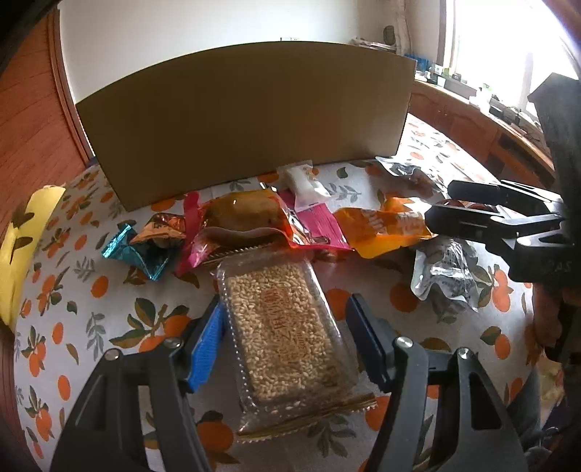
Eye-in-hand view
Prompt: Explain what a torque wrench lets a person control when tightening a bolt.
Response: It lets them control how much turning force is applied to the bolt.

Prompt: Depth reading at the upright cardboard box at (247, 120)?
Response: 6 inches.

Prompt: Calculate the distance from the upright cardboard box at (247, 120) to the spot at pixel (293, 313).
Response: 6 inches.

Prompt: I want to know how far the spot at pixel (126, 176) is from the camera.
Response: 6 inches.

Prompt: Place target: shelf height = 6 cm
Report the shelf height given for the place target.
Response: The shelf height is 6 cm.

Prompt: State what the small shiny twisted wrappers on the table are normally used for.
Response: Wrapping candy or sweets.

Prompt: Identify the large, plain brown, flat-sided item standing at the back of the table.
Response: It is a cardboard box.

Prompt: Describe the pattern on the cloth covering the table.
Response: It has orange fruits and leafy sprigs on a pale background.

